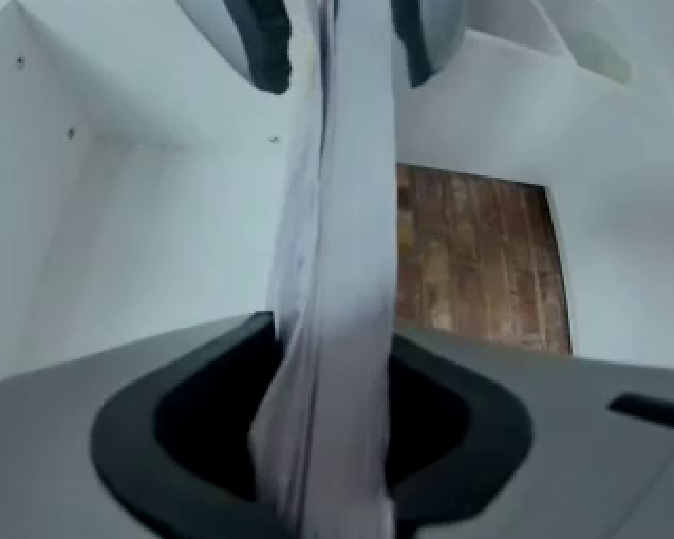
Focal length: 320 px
Roughly how far is pixel 210,56 from the pages @ 341,263 in the actual scene?
roughly 28.6 cm
depth from camera for pixel 81,89
roughly 26.9 cm
depth from camera for pixel 210,56
roughly 24.8 cm
From where this photo was taken, how far away is the pages @ 341,263?
roughly 9.2 cm
